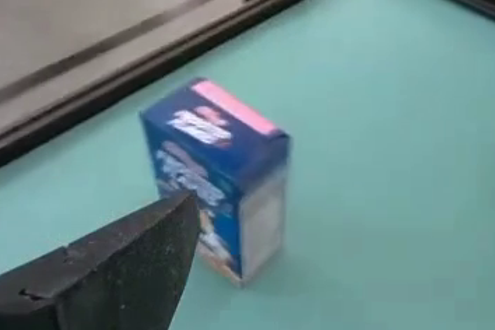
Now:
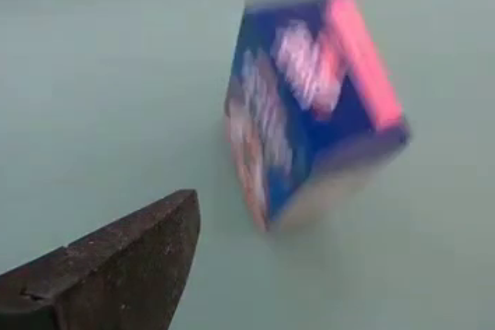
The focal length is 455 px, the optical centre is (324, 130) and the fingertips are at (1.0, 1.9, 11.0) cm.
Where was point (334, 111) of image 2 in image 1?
[231, 138]
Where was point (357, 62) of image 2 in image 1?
[230, 108]
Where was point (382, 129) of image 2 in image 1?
[271, 136]
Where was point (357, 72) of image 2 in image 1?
[231, 111]
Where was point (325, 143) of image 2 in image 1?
[238, 164]
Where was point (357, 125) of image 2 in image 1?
[252, 141]
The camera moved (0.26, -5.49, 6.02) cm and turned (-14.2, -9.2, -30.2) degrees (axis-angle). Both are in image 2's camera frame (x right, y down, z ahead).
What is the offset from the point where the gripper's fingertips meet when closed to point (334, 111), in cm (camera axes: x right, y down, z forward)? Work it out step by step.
Match in image 1: (231, 138)
Lens distortion: small
With the camera's turn undone = (231, 138) rotated by (14.2, 9.2, 30.2) degrees = (339, -1)
Parallax in y = -1 - 111 = -112 px
Pixels from centre = -1 - 130 = -131 px
Depth = (focal length * move down - pixels from centre * move ahead) / parallax = (455 * (-5.49) - (-131) * 6.02) / (-112) = (-2497.95 - (-788.62)) / (-112) = -1709.33 / (-112) = 15.3 cm
Right of the camera = (x - centre x) * depth / focal length = (334 - 324) * 15.3 / 455 = 0.3 cm
Down from the camera = (y - centre y) * depth / focal length = (111 - 130) * 15.3 / 455 = -0.6 cm
From the fingertips = (right, down, depth) - fingertips = (0.3, -0.6, 15.3) - (1.0, 1.9, 11.0) = (-0.7, -2.5, 4.3) cm
Between the fingers? no
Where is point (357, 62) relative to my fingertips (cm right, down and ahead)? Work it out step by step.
Match in image 1: (230, 108)
Lens distortion: small
With the camera's turn undone = (230, 108) rotated by (14.2, 9.2, 30.2) degrees = (353, -30)
Parallax in y = -30 - 62 = -92 px
Pixels from centre = -30 - 130 = -160 px
Depth = (focal length * move down - pixels from centre * move ahead) / parallax = (455 * (-5.49) - (-160) * 6.02) / (-92) = (-2497.95 - (-963.2)) / (-92) = -1534.75 / (-92) = 16.7 cm
Right of the camera = (x - centre x) * depth / focal length = (357 - 324) * 16.7 / 455 = 1.2 cm
Down from the camera = (y - centre y) * depth / focal length = (62 - 130) * 16.7 / 455 = -2.5 cm
From the fingertips = (right, down, depth) - fingertips = (1.2, -2.5, 16.7) - (1.0, 1.9, 11.0) = (0.2, -4.4, 5.7) cm
Between the fingers? no
